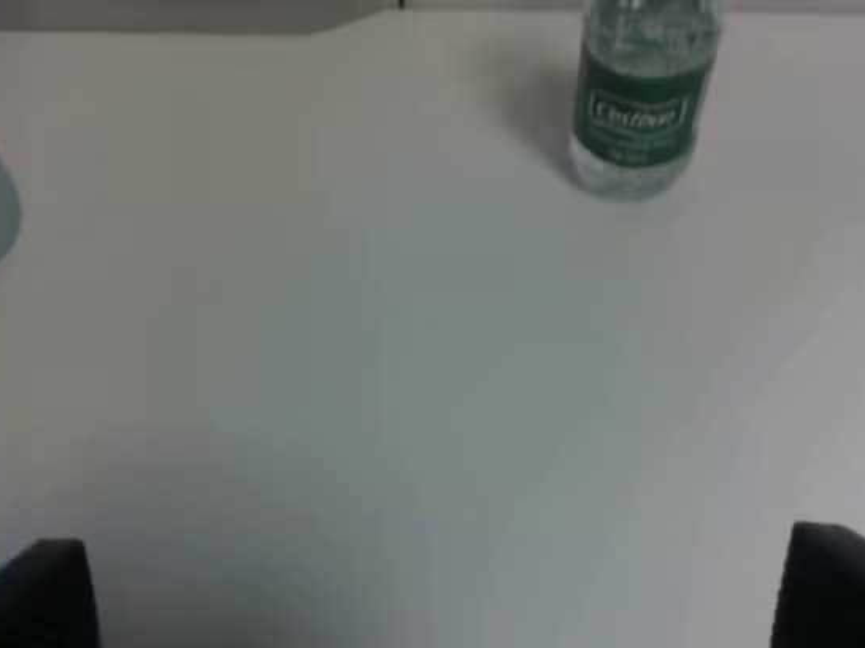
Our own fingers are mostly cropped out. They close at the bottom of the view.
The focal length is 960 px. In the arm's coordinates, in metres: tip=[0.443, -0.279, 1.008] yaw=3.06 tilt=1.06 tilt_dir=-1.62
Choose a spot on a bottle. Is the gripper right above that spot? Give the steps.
Bottle: pixel (646, 48)
Going straight down, the gripper lands: below the image
Offset right in the image ≈ 0.094 m
Offset up in the image ≈ 0.302 m
Image right, in the arm's axes = (cos(yaw), sin(yaw)) = (cos(3.06), sin(3.06)) = (-0.997, 0.082)
Image up, in the arm's axes = (-sin(yaw), cos(yaw)) = (-0.082, -0.997)
Move = offset right × image right + offset up × image up = 0.094 × (-0.997, 0.082) + 0.302 × (-0.082, -0.997) = (-0.118, -0.293) m
New position = tip + move = (0.443, -0.279) + (-0.118, -0.293) = (0.325, -0.572) m
Length of the move = √((-0.118)² + (-0.293)²) = 0.316 m
Lined up (within 0.02 m)? 0.316 ≥ 0.02, so no
